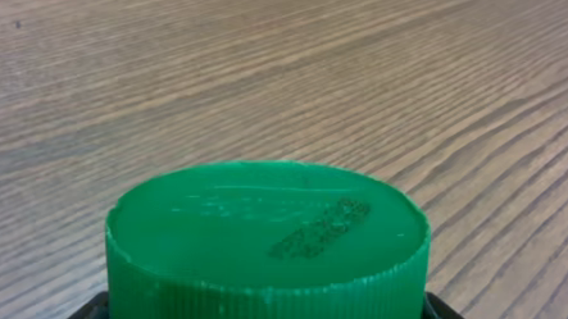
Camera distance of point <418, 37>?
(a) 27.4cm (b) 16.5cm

(a) 27.4cm

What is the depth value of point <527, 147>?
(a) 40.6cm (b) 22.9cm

(b) 22.9cm

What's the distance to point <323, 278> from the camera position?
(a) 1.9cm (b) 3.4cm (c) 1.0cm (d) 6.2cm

(d) 6.2cm

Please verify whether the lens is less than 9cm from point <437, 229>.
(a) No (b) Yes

(a) No

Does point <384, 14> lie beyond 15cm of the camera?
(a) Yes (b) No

(a) Yes

